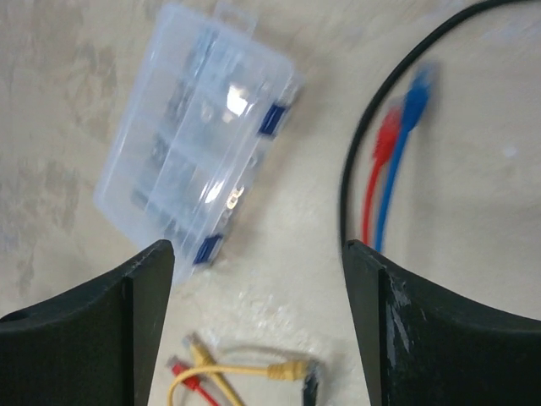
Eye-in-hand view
Question: What's the camera's distance to the surface at [346, 26]? A rough figure will do.
Answer: 272 mm.

Question: Estimate the distance that separates the surface at [346, 26] and the surface at [101, 152]. A rough figure will do.
Answer: 294 mm.

Question: Report the depth value at the surface at [101, 152]. A rough figure will do.
Answer: 411 mm.

Question: Please report the distance between the lens and the surface at [115, 386]. A rough figure will do.
Answer: 87 mm.

Question: is the surface at [286, 234] closer than 100 mm to the camera
(Y/N)
Answer: N.

Question: Tell me the distance from the camera to the surface at [221, 308]. A rough figure will do.
Answer: 339 mm.

Question: Estimate depth: the surface at [243, 86]. A rough figure will do.
Answer: 270 mm.

